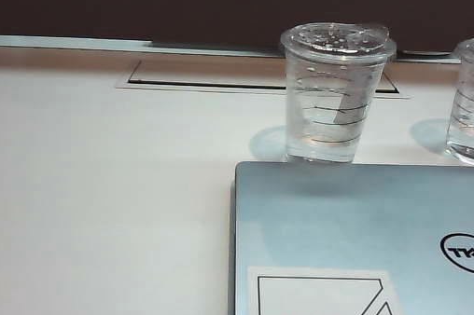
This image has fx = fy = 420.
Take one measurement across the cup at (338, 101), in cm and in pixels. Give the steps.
Physical size ≈ 12.2 cm
Opposite edges: (338, 23), (338, 161)
Size in the image = 161 − 23 = 138 px
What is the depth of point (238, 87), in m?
0.588
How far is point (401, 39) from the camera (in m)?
0.678
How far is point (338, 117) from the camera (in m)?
0.370
